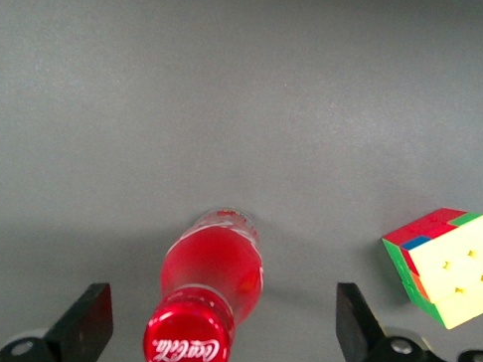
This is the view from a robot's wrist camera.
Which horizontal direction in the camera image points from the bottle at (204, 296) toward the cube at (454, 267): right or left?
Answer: right
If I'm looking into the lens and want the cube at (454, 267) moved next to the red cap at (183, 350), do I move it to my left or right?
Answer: right
